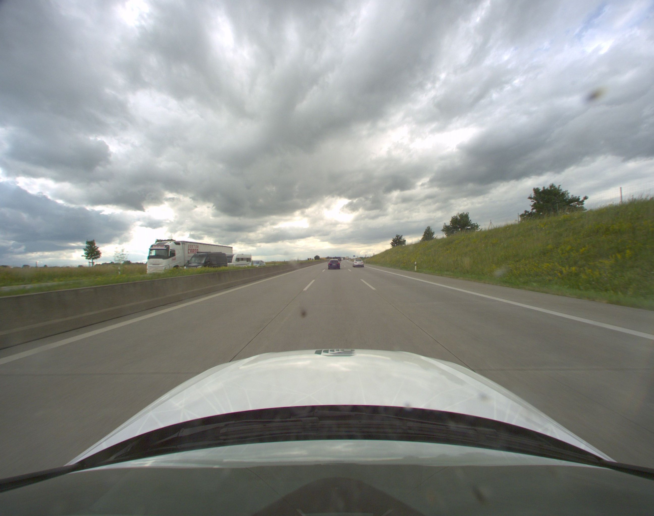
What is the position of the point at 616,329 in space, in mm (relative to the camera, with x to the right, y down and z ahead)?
(5799, 1459, 4984)

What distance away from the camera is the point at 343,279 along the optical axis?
18.0m

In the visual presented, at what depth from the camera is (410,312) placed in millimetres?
6788

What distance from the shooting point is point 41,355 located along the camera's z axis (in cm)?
406

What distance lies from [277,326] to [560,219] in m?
26.6

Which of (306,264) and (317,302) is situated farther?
(306,264)

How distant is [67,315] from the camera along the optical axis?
5.54m

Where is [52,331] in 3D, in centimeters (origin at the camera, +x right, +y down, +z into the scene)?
(-584, 156, 513)

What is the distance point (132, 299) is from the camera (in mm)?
7318

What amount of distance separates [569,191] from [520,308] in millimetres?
32654

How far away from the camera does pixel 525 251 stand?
1879 cm

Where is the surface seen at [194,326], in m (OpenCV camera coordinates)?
(-3.25, 1.64, 5.80)

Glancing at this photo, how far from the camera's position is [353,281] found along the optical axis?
641 inches

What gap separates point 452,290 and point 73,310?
41.6ft

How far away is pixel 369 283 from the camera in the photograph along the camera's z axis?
48.8 feet

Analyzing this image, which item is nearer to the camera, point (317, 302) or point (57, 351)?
point (57, 351)

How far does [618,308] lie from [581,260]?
9226 mm

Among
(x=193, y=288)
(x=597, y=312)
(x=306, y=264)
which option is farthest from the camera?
(x=306, y=264)

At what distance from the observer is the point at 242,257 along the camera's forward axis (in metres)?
36.9

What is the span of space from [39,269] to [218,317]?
30.9 m

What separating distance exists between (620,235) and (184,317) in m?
22.6

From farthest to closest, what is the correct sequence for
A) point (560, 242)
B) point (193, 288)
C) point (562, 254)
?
point (560, 242)
point (562, 254)
point (193, 288)

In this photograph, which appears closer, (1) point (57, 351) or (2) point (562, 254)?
(1) point (57, 351)
